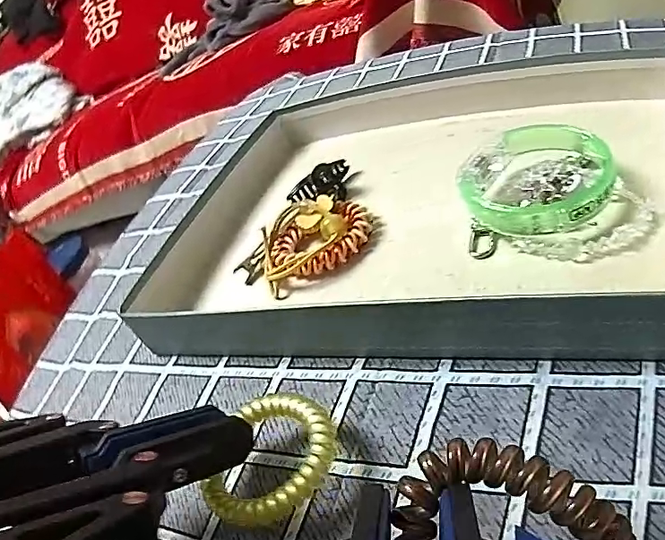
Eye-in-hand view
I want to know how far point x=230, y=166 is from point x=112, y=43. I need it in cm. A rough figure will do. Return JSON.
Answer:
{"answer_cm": 195}
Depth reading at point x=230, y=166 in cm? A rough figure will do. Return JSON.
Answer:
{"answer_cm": 38}
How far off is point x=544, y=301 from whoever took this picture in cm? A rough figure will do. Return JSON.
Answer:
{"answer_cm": 17}
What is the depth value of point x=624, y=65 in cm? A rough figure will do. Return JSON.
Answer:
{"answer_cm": 29}
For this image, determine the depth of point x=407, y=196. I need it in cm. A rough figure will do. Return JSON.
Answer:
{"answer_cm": 31}
